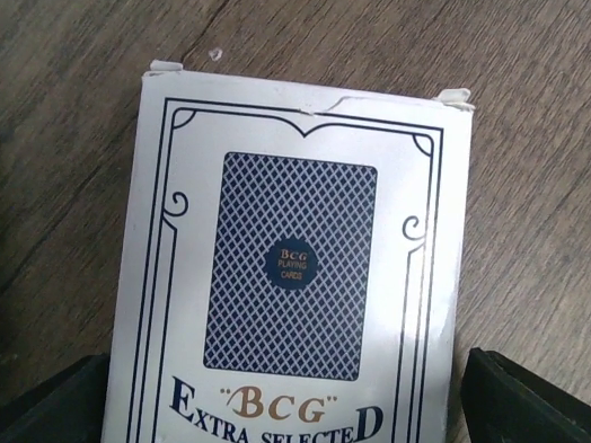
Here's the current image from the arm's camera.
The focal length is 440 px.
In terms of distance to the camera, which is greater: point 363,29 or the card deck near 297,170?
point 363,29
Estimate depth: point 431,354. (in centimetres) Roughly is fine. Leave out the unit.
8
How far apart, point to point, are point 150,322 and the card deck near 297,170? (in centimetres) Roughly is fine. Leave out the unit.
4
Range to point 503,364? (in centimetres) Roughly is fine. Leave out the unit.
8
What's the depth of point 303,236 in this frame? (in centimetres) Roughly is fine. Leave out the unit.
8
Depth estimate for point 196,426, please. (in centimetres) Roughly is fine. Leave out the unit.
8
How far away does point 279,213 sit from the point where this was shot? (in centimetres) Roughly is fine. Leave out the unit.
8
Is point 150,322 less than 3.4cm out from the lens?
nope
